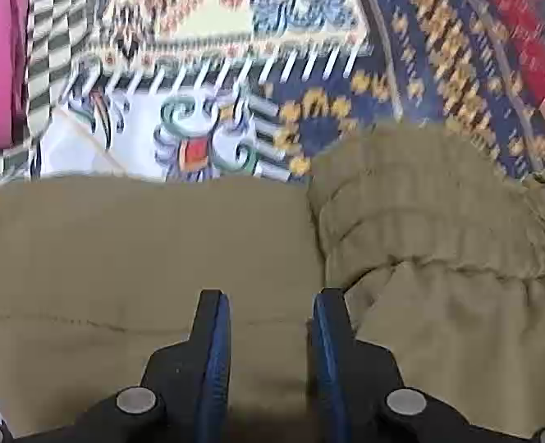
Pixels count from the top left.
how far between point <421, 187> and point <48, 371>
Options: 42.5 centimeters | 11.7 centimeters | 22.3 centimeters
11.7 centimeters
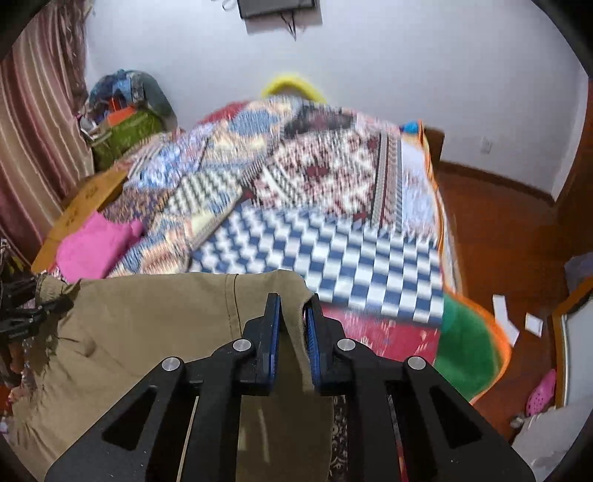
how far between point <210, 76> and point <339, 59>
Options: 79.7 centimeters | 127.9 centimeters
79.7 centimeters
